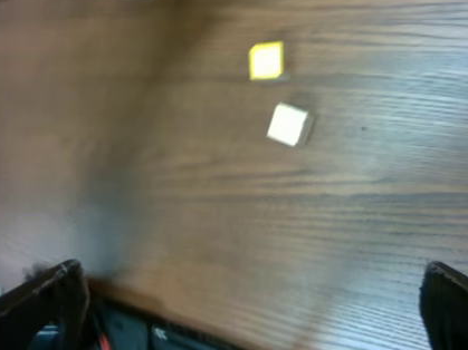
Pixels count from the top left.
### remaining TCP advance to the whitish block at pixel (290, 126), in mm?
234 mm

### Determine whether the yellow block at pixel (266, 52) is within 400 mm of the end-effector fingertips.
yes

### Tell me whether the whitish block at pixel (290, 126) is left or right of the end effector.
right

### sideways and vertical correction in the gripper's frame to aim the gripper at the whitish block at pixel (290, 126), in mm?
34 mm to the right and 47 mm down

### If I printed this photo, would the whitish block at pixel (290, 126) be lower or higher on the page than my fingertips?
higher

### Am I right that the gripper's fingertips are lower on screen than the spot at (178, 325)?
no

